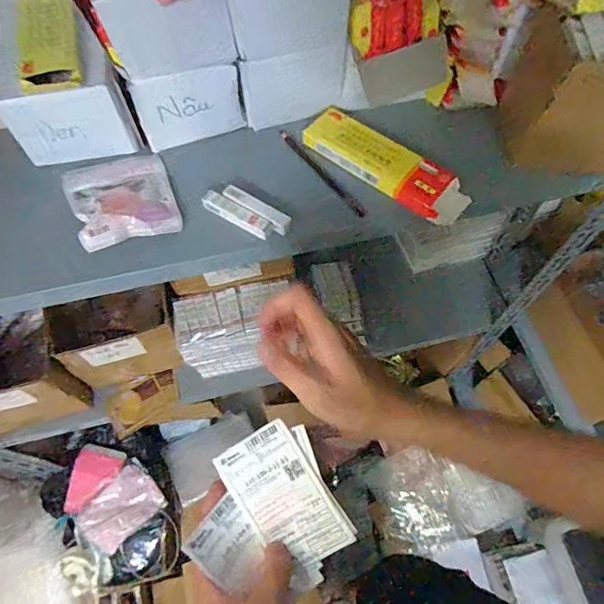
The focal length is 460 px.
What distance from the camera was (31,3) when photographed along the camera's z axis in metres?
0.558

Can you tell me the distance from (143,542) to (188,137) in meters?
1.060

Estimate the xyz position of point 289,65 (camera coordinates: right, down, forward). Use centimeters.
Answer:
(-1.6, -30.4, 59.8)

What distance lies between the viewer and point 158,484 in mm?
1256

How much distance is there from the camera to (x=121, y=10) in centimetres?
47.6

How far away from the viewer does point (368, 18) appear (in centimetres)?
56.0

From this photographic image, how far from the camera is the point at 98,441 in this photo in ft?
4.180

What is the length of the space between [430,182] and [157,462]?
108.0cm

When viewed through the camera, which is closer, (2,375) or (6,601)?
(2,375)

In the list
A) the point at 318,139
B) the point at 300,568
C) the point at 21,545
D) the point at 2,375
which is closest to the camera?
the point at 300,568

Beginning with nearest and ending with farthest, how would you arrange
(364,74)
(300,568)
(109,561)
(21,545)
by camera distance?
(300,568) < (364,74) < (109,561) < (21,545)

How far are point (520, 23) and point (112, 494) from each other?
4.329ft

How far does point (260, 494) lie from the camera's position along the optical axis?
413mm

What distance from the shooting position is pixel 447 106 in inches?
26.79

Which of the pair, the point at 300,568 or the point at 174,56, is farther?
the point at 174,56

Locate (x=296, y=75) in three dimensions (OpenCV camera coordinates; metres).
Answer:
(-0.008, -0.297, 0.609)

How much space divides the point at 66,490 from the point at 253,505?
41.82 inches

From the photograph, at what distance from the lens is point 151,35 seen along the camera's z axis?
1.664 ft

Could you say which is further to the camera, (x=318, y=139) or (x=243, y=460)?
(x=318, y=139)

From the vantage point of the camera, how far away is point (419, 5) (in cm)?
56.6

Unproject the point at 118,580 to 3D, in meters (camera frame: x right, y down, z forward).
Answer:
(-0.469, 0.714, 1.191)

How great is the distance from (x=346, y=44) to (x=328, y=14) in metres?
0.043

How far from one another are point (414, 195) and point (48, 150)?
18.41 inches
